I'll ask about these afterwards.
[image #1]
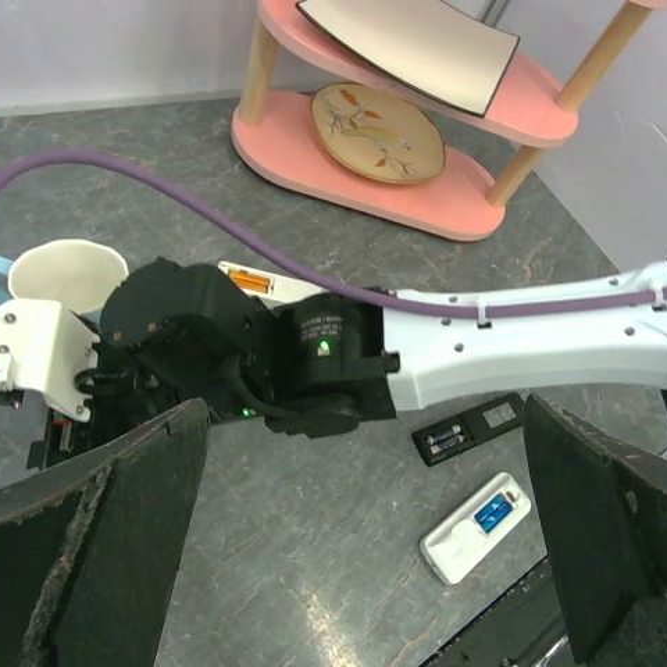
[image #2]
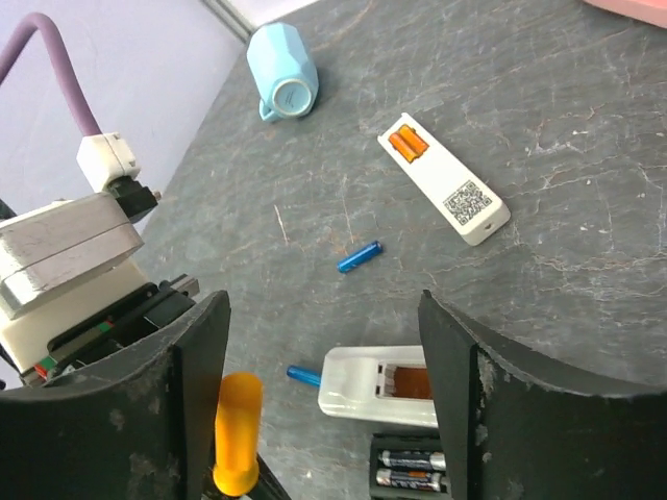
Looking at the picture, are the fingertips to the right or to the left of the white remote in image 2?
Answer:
left
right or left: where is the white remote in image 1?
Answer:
right
